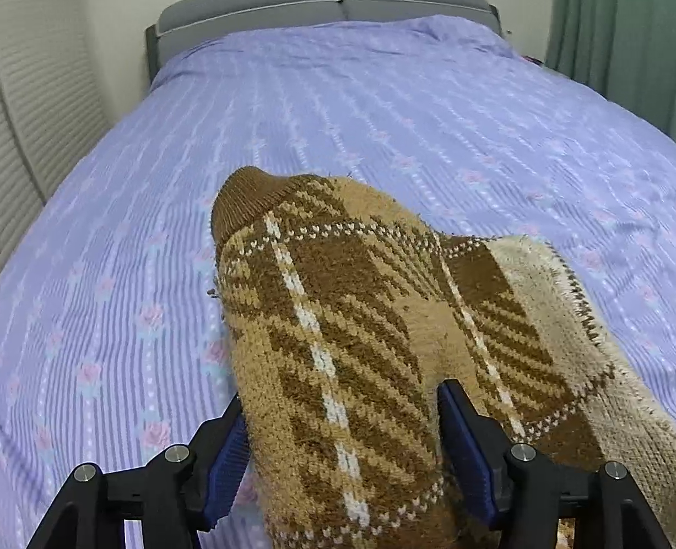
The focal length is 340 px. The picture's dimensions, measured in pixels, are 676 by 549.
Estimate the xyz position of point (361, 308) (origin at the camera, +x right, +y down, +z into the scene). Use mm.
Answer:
(7, 10, 100)

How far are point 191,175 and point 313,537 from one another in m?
0.354

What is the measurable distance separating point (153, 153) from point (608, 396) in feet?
1.729

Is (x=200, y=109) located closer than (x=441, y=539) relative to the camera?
No

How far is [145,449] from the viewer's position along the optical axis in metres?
0.137

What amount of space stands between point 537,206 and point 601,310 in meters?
0.114

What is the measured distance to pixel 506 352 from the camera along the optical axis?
0.352 feet

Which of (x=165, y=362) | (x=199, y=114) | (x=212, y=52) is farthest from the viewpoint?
(x=212, y=52)

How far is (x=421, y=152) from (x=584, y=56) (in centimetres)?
213.1

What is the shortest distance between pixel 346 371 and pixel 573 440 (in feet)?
0.267

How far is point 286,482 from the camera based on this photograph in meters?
0.076

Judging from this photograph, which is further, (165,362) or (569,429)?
(165,362)

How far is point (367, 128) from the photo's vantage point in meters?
0.381

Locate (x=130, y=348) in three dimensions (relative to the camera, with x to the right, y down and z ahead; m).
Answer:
(-0.132, 0.044, 0.181)

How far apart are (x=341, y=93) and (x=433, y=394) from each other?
530 millimetres

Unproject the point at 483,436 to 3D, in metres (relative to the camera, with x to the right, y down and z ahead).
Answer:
(0.037, 0.041, 0.074)

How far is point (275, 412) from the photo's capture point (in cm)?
8.6

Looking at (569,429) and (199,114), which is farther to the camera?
(199,114)

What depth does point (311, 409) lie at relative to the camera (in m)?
0.084

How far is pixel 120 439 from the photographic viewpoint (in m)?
0.140

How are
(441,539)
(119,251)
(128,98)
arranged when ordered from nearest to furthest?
(441,539) < (119,251) < (128,98)

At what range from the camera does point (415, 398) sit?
90mm

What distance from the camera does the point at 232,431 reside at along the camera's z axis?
0.083 meters
